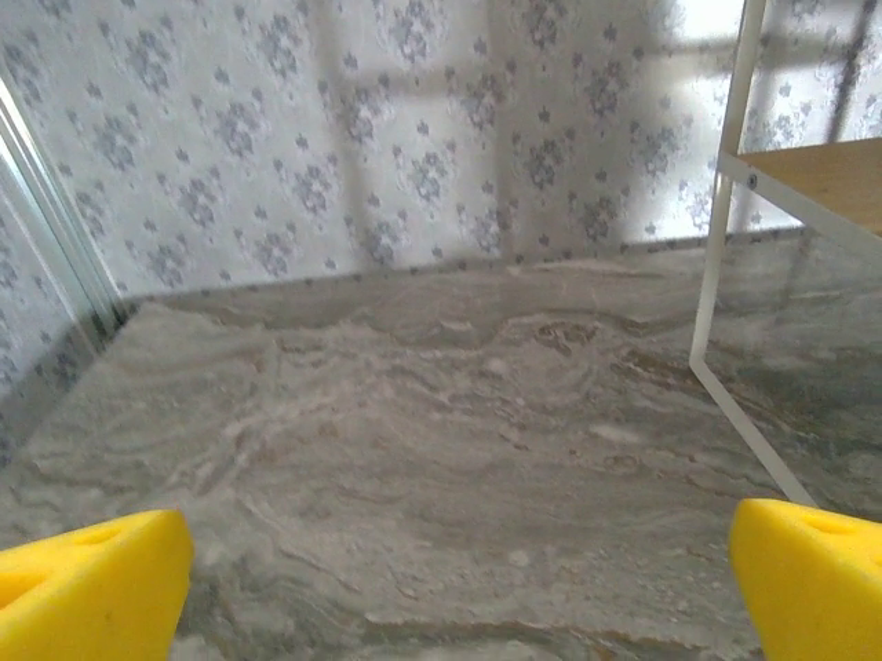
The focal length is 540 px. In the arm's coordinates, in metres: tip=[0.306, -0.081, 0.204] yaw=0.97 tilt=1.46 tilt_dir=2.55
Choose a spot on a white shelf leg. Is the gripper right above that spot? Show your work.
White shelf leg: at (720, 227)
Where the gripper would land: below the picture
Error right in the picture ≈ 0.167 m
Error up in the picture ≈ 0.270 m
Picture right, in the arm's axes = (cos(yaw), sin(yaw)) = (cos(0.97), sin(0.97)) = (0.565, 0.825)
Picture up, in the arm's axes = (-sin(yaw), cos(yaw)) = (-0.825, 0.565)
Move = error right × picture right + error up × picture up = 0.167 × (0.565, 0.825) + 0.270 × (-0.825, 0.565) = (-0.128, 0.290) m
New position = tip + move = (0.306, -0.081) + (-0.128, 0.290) = (0.178, 0.209) m
Length of the move = √((-0.128)² + 0.290²) = 0.317 m
Lined up (within 0.02 m)? 0.317 ≥ 0.02, so no
